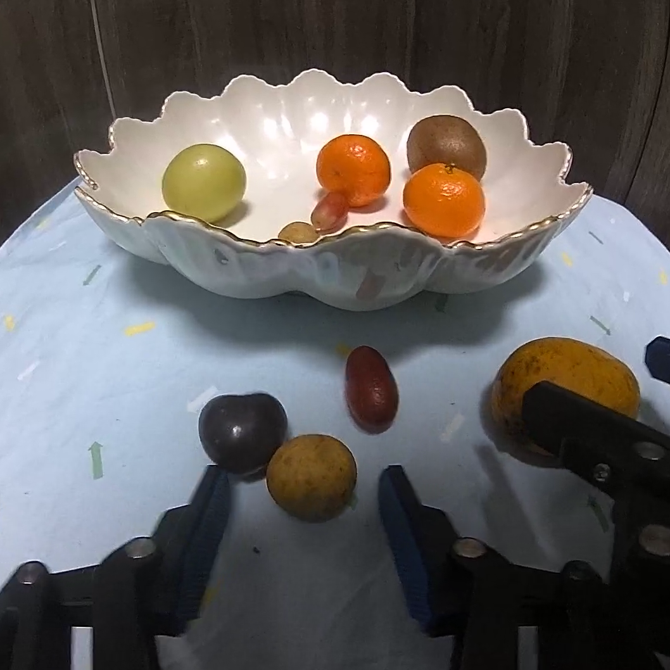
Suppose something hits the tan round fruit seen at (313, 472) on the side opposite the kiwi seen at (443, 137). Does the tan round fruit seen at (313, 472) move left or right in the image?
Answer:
right
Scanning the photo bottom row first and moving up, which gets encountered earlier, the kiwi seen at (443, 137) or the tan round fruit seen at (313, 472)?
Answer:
the tan round fruit
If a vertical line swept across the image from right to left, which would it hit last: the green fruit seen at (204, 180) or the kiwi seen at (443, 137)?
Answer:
the green fruit
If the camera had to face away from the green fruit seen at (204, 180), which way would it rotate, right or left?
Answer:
right
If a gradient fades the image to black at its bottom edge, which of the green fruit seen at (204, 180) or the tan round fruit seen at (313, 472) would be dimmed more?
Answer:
the tan round fruit
